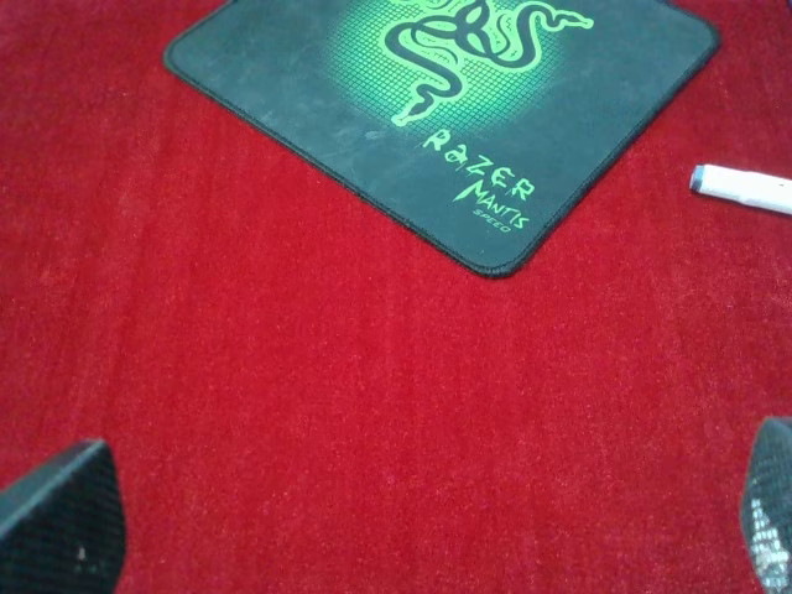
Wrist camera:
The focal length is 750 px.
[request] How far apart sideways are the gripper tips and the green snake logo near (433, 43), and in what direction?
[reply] Right by 1.9 centimetres
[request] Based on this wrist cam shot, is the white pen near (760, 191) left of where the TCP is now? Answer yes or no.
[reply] No
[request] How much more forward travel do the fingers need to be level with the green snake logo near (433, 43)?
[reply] 40.9 centimetres
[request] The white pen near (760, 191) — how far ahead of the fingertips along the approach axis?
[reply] 30.1 centimetres
